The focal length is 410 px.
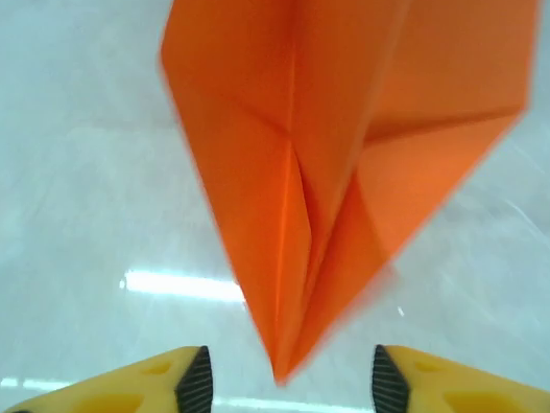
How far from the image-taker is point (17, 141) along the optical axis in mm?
133

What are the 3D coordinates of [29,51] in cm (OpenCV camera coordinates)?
(-7.2, -4.6, 12.2)

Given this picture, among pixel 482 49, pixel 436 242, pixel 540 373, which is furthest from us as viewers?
pixel 540 373

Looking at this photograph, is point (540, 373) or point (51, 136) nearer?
point (51, 136)

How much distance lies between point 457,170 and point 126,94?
0.108 metres

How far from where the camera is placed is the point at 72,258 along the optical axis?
14.9 cm

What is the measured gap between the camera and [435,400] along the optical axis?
0.064 m

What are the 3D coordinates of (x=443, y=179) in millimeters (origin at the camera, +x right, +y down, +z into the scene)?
(56, -9, 134)

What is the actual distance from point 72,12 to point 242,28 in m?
0.050

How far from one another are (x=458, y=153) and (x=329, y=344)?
3.44 inches

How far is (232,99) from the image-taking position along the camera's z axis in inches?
4.73

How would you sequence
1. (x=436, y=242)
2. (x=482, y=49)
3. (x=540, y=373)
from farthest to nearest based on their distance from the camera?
(x=540, y=373) → (x=436, y=242) → (x=482, y=49)

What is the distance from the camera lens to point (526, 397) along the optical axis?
2.51 inches

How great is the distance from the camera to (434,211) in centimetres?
14.0

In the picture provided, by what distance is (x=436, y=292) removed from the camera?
6.01 inches

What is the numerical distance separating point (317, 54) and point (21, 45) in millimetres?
87

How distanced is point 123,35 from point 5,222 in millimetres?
78

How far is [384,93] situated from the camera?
12.1 centimetres

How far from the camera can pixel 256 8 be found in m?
0.110

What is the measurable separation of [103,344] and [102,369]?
0.044 feet

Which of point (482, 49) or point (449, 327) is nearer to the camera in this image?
point (482, 49)

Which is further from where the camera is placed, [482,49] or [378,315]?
[378,315]

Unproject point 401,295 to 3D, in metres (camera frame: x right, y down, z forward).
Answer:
(0.048, 0.034, 0.153)
